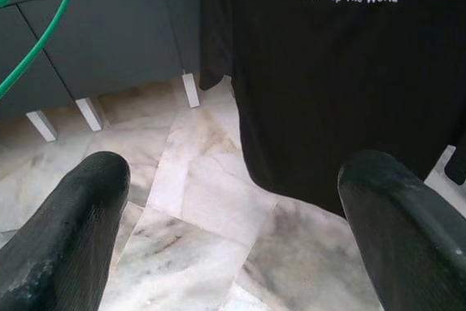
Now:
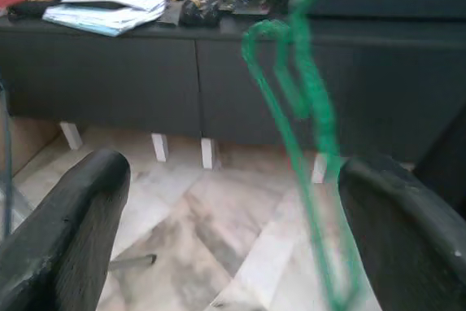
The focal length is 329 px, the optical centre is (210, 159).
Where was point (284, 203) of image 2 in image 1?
[172, 133]
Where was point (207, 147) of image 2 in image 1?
[87, 110]
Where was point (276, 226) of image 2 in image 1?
[171, 153]
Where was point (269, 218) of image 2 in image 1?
[163, 150]
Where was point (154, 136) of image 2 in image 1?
[31, 118]
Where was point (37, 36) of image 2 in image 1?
out of view
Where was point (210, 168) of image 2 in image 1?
[99, 130]
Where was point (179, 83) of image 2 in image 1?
[24, 53]
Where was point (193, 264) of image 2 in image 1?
hidden
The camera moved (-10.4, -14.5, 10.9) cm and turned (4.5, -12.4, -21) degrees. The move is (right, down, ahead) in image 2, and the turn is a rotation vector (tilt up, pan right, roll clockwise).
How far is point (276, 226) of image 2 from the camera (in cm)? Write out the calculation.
Same point in image 1: (171, 153)
Lens distortion: small
With the camera's turn undone = (171, 153) rotated by (-4.5, 12.4, 21) degrees = (241, 178)
Shift in y = 178 - 226 = -48 px
Pixels from centre = 178 - 159 = 19 px
Depth = (focal length * move down - pixels from centre * move ahead) / shift = (329 * (-14.5) - 19 * 10.9) / (-48) = (-4770.5 - 207.1) / (-48) = -4977.6 / (-48) = 103.7 cm
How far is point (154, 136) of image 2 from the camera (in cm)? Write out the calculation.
Same point in image 1: (31, 118)
Lens distortion: small
With the camera's turn undone = (31, 118) rotated by (-4.5, 12.4, 21) degrees = (134, 102)
Shift in y = 102 - 136 = -34 px
Pixels from centre = 102 - 159 = -57 px
Depth = (focal length * move down - pixels from centre * move ahead) / shift = (329 * (-14.5) - (-57) * 10.9) / (-34) = (-4770.5 - (-621.3)) / (-34) = -4149.2 / (-34) = 122.0 cm
